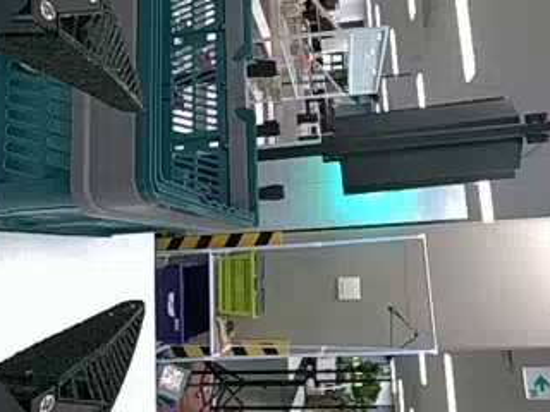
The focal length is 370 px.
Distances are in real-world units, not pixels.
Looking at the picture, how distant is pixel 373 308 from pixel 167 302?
1.115 metres

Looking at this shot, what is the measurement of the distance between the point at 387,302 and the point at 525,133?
1.144m

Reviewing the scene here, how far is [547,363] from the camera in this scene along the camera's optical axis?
269.2 centimetres

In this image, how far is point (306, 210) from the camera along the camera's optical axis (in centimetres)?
227.2

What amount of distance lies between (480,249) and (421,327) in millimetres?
539

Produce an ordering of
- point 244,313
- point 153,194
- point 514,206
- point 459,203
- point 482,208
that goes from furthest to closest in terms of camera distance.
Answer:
1. point 482,208
2. point 514,206
3. point 459,203
4. point 244,313
5. point 153,194

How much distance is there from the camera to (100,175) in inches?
10.29

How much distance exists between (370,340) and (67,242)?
186.7 centimetres

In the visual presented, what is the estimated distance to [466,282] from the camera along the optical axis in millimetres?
2008

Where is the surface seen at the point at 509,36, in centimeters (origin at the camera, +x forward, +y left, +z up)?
(324.6, -212.6, 153.5)

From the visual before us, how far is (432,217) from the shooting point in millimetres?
2120

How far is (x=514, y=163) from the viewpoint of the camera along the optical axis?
143.6cm

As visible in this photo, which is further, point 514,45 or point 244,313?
point 514,45

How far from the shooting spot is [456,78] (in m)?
4.437

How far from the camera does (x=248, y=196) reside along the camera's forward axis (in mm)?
546

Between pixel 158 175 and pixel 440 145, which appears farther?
pixel 440 145

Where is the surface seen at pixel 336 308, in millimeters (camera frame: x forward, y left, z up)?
(2132, -353, -588)

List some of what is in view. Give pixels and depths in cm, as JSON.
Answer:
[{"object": "crate", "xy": [105, 162], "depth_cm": 26.1}]
